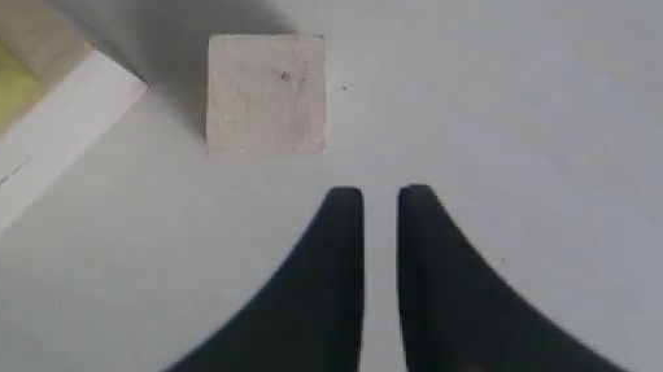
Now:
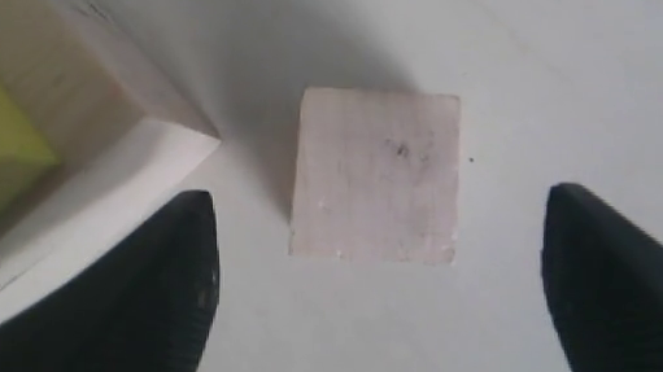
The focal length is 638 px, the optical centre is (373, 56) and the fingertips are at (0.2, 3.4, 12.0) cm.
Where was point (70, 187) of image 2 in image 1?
[43, 105]
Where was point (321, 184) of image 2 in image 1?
[226, 104]
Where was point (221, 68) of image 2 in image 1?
[142, 29]
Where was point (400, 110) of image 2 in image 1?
[281, 48]
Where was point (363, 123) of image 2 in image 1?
[255, 59]
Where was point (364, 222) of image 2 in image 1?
[259, 128]
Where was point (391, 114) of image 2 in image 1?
[275, 51]
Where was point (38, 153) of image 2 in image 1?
[26, 77]
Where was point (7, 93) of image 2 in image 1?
out of view
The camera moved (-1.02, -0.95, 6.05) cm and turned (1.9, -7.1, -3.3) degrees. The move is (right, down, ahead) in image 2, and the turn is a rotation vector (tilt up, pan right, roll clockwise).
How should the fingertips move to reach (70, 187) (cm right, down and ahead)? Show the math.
Same point in image 1: (43, 105)
Lens distortion: small
Corrected for the turn = (43, 105) rotated by (-1.9, 7.1, 3.3) degrees = (134, 107)
Disparity in y = 107 - 187 = -80 px
Pixels from centre = 107 - 56 = 51 px
Depth = (focal length × move down - pixels from centre × move ahead) / disparity = (638 × (-0.95) - 51 × 6.05) / (-80) = (-606.1 - 308.55) / (-80) = -914.65 / (-80) = 11.4 cm
Right of the camera = (x - centre x) × depth / focal length = (70 - 373) × 11.4 / 638 = -5.4 cm
Down from the camera = (y - centre y) × depth / focal length = (187 - 56) × 11.4 / 638 = 2.3 cm
From the fingertips = (right, down, depth) - fingertips = (-5.4, 2.3, 11.4) - (0.2, 3.4, 12.0) = (-5.6, -1.1, -0.6) cm
If I closed now, would that point be between the fingertips? no
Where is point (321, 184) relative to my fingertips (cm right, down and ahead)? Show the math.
Same point in image 1: (226, 104)
Lens distortion: small
Corrected for the turn = (226, 104) rotated by (-1.9, 7.1, 3.3) degrees = (304, 118)
Disparity in y = 118 - 184 = -66 px
Pixels from centre = 118 - 56 = 62 px
Depth = (focal length × move down - pixels from centre × move ahead) / disparity = (638 × (-0.95) - 62 × 6.05) / (-66) = (-606.1 - 375.1) / (-66) = -981.2 / (-66) = 14.9 cm
Right of the camera = (x - centre x) × depth / focal length = (321 - 373) × 14.9 / 638 = -1.2 cm
Down from the camera = (y - centre y) × depth / focal length = (184 - 56) × 14.9 / 638 = 3.0 cm
From the fingertips = (right, down, depth) - fingertips = (-1.2, 3.0, 14.9) - (0.2, 3.4, 12.0) = (-1.4, -0.4, 2.9) cm
If I closed now, would that point be between the fingertips? no
